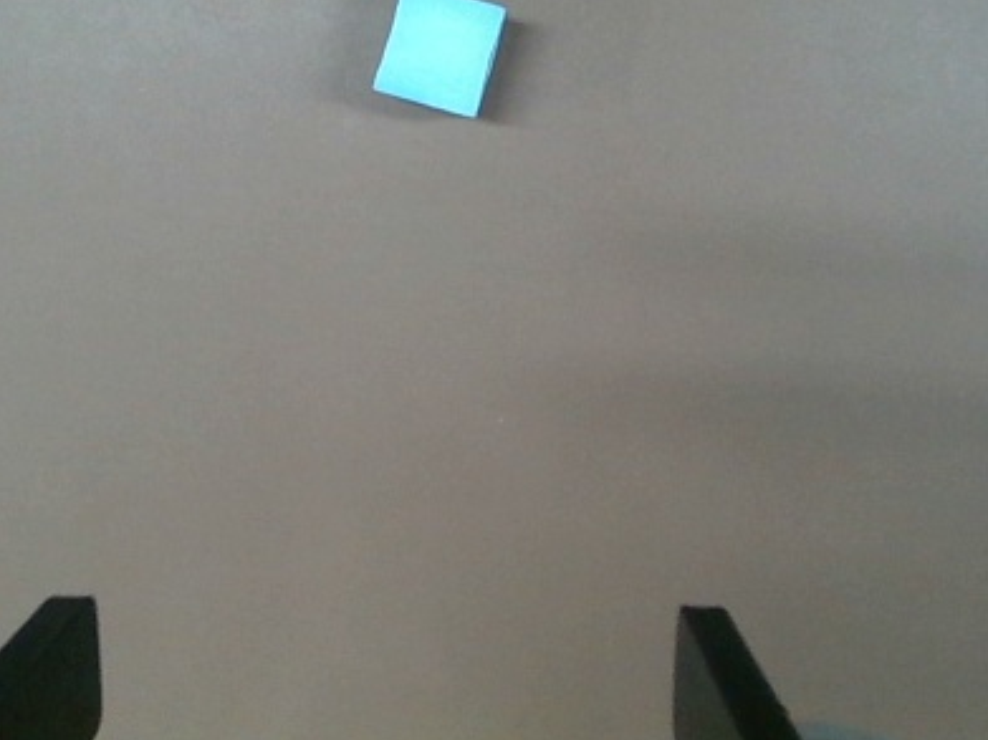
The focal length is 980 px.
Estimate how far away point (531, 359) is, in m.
0.621
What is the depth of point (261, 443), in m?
0.635
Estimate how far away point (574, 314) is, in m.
0.615
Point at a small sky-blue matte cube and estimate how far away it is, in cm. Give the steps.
Pixel: (438, 54)
Opposite edges: (390, 34), (492, 64)
Apparent span = √((492 - 390)² + (64 - 34)²) = 106 px
Physical span ≈ 5.7 cm
Distance = focal length · physical span / apparent span = 980 · 5.7 / 106 = 52.7 cm
